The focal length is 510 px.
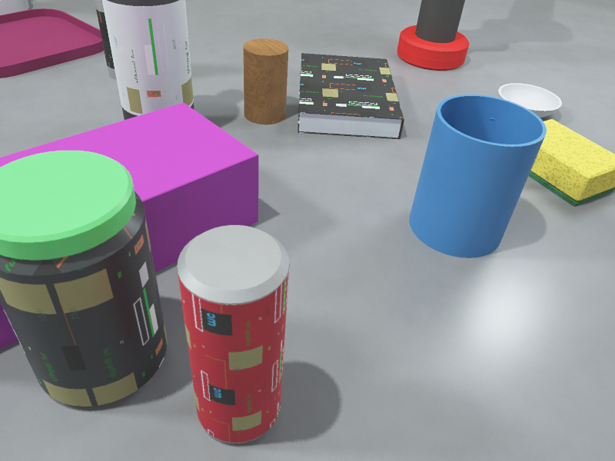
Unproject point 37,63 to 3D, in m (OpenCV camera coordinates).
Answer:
(-0.360, -0.223, 0.677)

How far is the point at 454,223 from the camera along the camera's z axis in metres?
0.43

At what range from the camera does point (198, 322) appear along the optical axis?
0.24 metres

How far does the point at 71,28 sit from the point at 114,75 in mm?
203

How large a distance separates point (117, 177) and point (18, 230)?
0.185ft

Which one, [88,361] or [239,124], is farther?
[239,124]

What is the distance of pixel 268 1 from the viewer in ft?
3.20

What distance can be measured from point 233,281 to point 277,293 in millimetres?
21

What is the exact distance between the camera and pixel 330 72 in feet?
2.21

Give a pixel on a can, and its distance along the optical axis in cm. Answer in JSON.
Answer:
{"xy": [235, 328], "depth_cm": 23.4}

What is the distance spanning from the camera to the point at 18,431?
1.000 ft

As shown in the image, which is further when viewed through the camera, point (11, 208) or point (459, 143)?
point (459, 143)

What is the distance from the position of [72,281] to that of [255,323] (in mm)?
93

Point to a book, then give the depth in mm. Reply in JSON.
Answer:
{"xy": [348, 97], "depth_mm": 620}

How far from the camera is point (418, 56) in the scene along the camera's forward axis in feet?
2.51

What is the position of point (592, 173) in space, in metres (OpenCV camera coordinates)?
(0.283, -0.057, 0.504)

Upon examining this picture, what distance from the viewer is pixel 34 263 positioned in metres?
0.24

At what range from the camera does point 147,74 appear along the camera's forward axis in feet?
1.62

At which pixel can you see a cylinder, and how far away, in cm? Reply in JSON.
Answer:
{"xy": [265, 81], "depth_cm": 57.4}

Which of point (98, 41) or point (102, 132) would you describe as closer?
point (102, 132)

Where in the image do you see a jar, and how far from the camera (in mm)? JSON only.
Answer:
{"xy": [79, 276], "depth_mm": 247}
